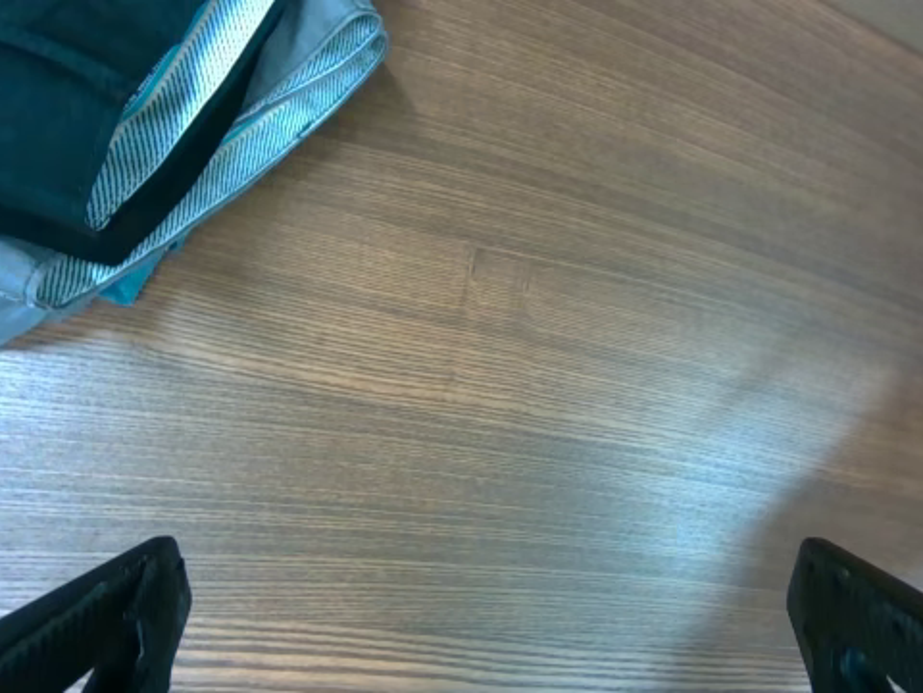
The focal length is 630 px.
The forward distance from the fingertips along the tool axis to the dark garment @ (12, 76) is fourteen centimetres.
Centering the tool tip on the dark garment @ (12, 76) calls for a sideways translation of fifteen centimetres to the left.
